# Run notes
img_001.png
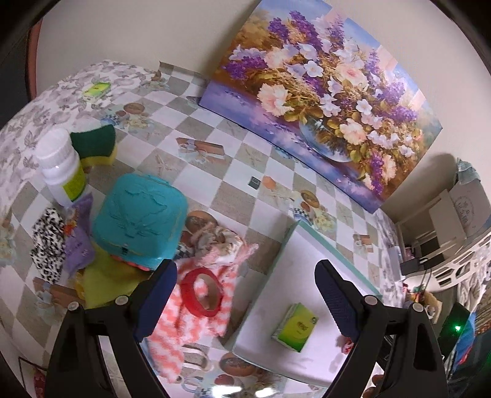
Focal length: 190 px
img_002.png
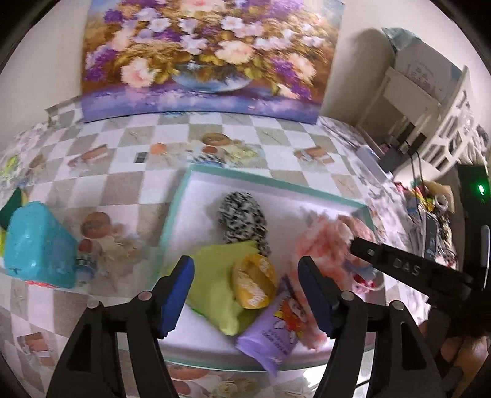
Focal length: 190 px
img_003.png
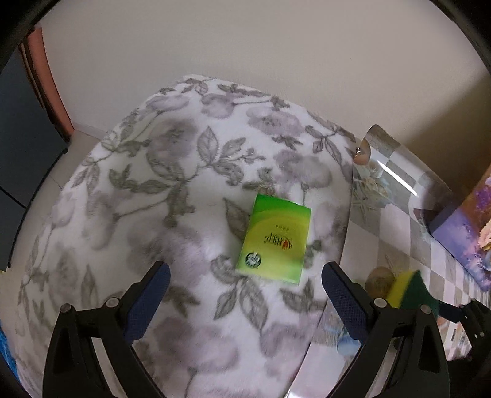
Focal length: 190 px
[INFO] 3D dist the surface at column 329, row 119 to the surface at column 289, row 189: 6.4 inches.
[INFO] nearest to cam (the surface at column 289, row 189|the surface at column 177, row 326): The surface at column 177, row 326.
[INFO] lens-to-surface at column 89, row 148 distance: 26.9 inches.
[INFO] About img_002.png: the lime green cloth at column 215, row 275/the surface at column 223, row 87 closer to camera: The lime green cloth at column 215, row 275.
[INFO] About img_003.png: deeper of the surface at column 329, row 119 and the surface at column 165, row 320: The surface at column 329, row 119.
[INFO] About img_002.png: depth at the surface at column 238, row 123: 14.4 inches.
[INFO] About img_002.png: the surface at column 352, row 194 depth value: 13.0 inches.
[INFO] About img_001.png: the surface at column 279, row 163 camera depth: 15.8 inches.
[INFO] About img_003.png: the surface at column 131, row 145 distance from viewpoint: 7.3 inches.
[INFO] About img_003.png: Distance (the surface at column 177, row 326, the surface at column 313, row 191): 7.0 inches.
